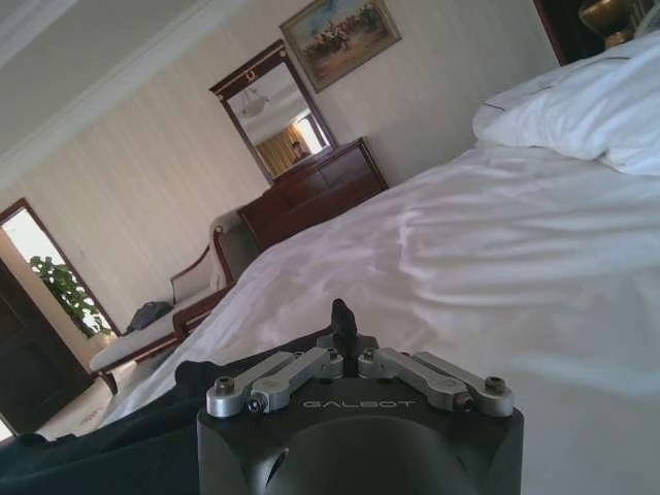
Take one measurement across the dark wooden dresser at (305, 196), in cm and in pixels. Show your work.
Physical size ≈ 114.1 cm
Edge pixels: (248, 227), (373, 161)
Size in pixels = sqrt((373 - 248)^2 + (227 - 161)^2) = 141 px
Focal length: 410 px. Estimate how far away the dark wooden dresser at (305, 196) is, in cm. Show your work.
Distance = focal length * physical size / size in pixels = 410 * 114.1 / 141 = 331.8 cm
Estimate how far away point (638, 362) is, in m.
0.264
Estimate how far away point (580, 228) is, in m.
0.467
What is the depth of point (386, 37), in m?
3.212
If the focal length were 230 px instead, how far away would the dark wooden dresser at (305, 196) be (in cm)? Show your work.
Distance = focal length * physical size / size in pixels = 230 * 114.1 / 141 = 186.1 cm
